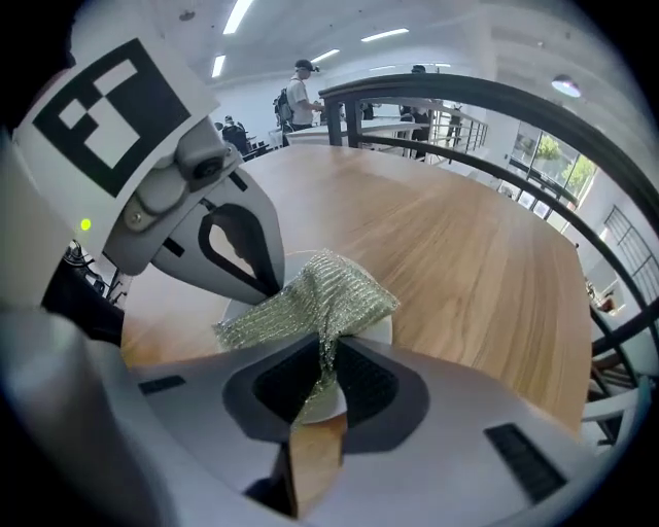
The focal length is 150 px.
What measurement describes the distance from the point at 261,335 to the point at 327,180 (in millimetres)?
320

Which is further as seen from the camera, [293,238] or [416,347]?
[293,238]

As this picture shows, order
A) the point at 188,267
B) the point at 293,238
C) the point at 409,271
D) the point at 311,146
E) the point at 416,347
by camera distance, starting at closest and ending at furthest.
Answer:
the point at 188,267, the point at 416,347, the point at 409,271, the point at 293,238, the point at 311,146

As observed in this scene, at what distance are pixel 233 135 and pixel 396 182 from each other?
346.3cm

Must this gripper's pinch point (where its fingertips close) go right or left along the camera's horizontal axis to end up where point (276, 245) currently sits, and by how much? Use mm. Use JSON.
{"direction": "left", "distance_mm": 41}

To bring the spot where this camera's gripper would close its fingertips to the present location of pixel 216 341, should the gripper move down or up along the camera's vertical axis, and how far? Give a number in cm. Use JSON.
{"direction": "down", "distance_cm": 3.2}

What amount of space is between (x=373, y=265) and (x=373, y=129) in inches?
43.54

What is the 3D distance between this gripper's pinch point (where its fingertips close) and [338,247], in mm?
105

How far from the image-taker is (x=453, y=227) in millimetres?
182

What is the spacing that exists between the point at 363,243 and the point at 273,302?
4.81 inches

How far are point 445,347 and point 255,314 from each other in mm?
156

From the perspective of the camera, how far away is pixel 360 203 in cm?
24.3

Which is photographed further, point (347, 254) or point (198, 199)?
point (347, 254)

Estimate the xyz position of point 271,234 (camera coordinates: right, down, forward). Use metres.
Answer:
(-0.051, -0.021, 0.125)

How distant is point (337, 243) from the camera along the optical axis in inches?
7.51

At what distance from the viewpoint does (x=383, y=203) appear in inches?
9.27

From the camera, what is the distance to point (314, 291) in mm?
112

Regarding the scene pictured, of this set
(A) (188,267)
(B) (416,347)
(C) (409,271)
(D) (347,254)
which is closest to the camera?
(A) (188,267)

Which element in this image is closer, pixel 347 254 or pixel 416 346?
pixel 416 346

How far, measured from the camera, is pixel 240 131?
86.00 inches

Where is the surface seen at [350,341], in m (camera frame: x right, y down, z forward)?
(0.012, 0.050, 0.087)

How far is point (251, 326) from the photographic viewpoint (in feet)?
0.353

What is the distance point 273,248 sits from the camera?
128 mm

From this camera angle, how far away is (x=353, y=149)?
1.570 ft

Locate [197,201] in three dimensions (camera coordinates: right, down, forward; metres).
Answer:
(-0.087, -0.037, 0.078)

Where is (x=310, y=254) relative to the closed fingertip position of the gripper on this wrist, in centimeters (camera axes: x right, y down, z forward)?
(-1.7, -5.8, 7.0)

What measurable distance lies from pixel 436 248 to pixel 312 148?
648mm
